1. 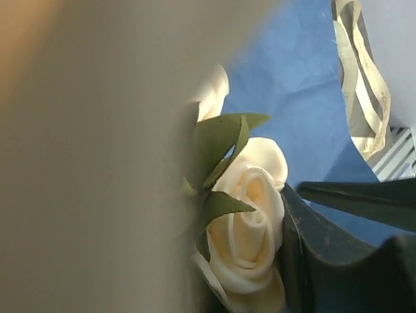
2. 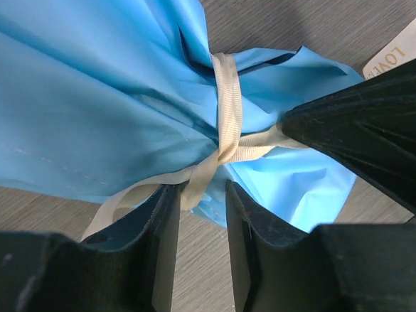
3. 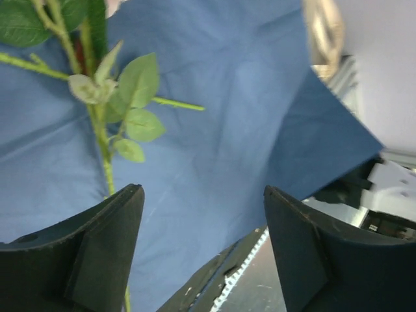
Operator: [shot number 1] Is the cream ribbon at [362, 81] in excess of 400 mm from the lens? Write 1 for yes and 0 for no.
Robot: 1
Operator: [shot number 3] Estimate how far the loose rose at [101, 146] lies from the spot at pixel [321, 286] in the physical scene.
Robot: 213 mm
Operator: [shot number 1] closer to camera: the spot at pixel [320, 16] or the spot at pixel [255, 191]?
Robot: the spot at pixel [255, 191]
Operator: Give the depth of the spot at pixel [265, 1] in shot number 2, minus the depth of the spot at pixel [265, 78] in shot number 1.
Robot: -261 mm
